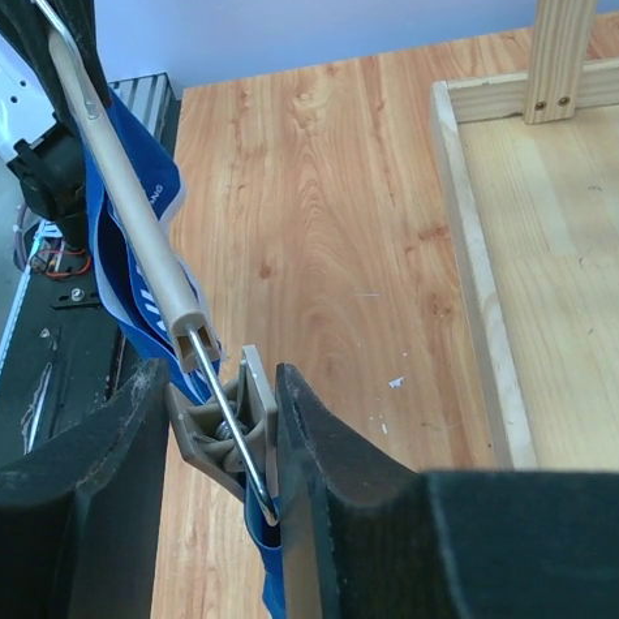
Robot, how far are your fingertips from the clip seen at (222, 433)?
approximately 0.017 metres
